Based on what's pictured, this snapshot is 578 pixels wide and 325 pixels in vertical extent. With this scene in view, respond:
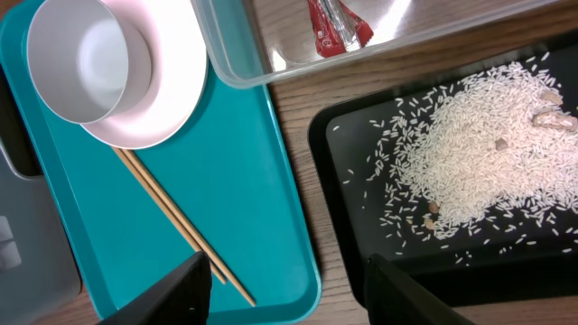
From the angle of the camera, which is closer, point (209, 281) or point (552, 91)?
point (209, 281)

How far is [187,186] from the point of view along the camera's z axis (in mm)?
325

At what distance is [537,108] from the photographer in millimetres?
231

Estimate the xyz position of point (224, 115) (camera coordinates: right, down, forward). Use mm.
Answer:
(-63, -47, 300)

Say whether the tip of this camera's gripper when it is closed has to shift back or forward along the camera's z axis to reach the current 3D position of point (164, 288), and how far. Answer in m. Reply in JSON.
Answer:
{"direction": "back", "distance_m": 0.027}

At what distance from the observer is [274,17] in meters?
0.271

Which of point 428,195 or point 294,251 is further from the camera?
point 294,251

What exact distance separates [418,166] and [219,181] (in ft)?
0.647

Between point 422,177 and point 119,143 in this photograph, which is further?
point 119,143

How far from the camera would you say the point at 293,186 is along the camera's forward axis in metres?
0.280

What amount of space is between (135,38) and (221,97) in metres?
0.096

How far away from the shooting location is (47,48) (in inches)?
11.56

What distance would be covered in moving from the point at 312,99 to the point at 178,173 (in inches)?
6.60

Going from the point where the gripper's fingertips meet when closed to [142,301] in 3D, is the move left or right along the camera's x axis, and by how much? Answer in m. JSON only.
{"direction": "left", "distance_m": 0.031}

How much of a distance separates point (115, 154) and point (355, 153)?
274 millimetres

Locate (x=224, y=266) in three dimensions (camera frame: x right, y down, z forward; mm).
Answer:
(-69, 118, 327)

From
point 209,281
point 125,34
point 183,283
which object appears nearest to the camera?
point 183,283

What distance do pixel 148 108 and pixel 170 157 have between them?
57 mm

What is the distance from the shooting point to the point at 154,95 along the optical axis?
1.016 feet

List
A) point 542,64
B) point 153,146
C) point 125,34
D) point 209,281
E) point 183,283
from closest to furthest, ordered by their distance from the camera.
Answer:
point 183,283, point 209,281, point 542,64, point 125,34, point 153,146

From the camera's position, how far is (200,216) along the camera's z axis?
32.7cm

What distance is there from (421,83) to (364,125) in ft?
0.193

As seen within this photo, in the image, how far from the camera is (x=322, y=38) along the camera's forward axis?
25.2 cm

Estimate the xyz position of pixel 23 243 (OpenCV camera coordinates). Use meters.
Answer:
(-0.308, 0.096, 0.341)

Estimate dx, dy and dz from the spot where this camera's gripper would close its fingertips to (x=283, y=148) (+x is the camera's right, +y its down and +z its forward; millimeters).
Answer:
(-3, -47, 181)

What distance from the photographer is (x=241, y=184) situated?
1.012 ft

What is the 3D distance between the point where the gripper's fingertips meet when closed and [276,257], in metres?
0.229
